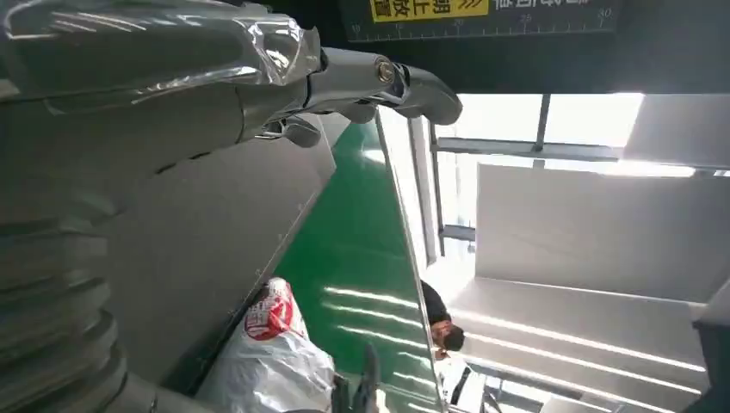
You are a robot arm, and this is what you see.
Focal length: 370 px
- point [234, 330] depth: 390mm
